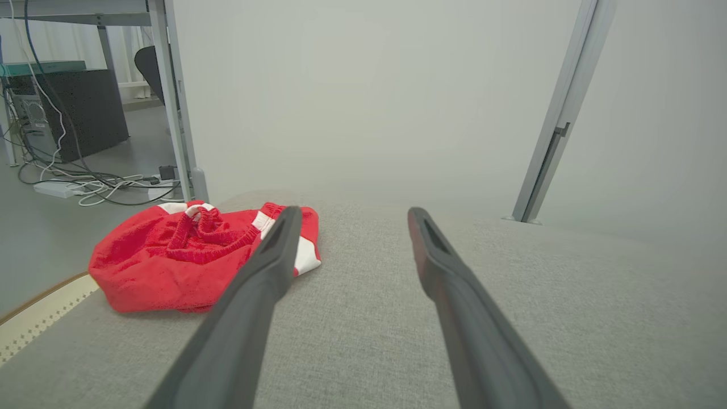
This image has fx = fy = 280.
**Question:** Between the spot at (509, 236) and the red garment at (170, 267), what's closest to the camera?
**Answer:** The red garment at (170, 267).

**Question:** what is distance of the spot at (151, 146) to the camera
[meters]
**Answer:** 1.791 meters.

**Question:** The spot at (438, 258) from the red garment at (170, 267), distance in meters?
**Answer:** 0.269 meters.

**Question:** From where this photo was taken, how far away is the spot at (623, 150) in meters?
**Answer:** 0.632 meters.

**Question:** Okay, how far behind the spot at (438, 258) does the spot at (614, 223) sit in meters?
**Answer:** 0.626 meters.

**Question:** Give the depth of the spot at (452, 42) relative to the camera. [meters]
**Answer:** 0.621 meters.

